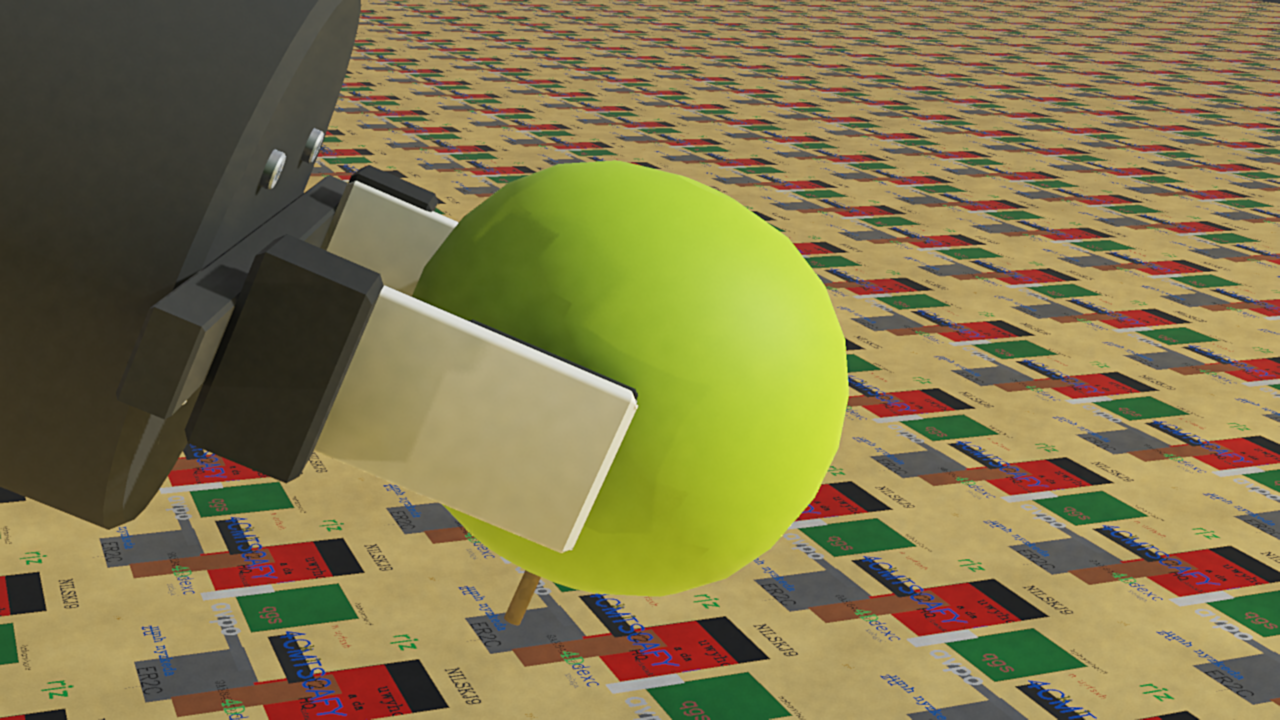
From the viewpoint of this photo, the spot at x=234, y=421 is 0.193m away.
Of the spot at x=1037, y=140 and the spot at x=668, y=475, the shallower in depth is the spot at x=668, y=475.
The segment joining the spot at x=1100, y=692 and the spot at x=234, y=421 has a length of 0.726m.
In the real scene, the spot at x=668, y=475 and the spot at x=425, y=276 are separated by 0.045m, point to point.
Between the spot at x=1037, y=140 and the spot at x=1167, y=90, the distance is 0.782m.
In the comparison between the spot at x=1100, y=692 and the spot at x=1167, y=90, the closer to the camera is the spot at x=1100, y=692.
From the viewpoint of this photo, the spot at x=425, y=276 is 0.234m away.
